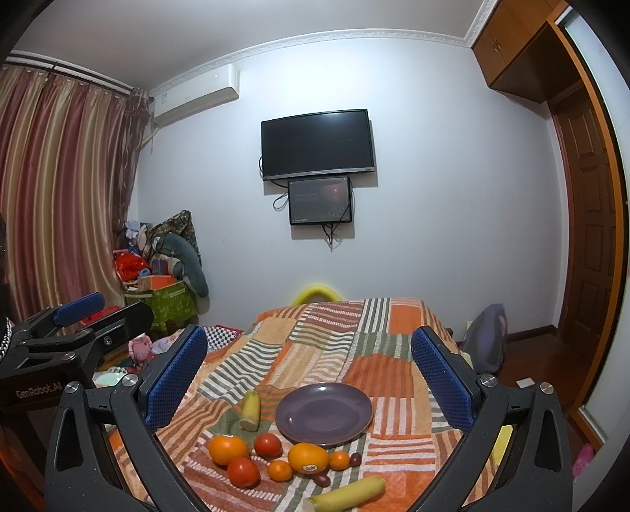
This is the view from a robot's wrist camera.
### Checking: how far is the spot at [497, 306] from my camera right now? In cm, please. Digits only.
119.4

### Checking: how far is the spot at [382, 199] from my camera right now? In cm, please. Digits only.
146.2

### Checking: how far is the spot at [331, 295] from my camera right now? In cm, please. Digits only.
158.7

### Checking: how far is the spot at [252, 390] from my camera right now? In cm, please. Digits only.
48.7

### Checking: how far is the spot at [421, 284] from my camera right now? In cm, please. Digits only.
148.3

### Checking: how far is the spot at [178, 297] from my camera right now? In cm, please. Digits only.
159.0

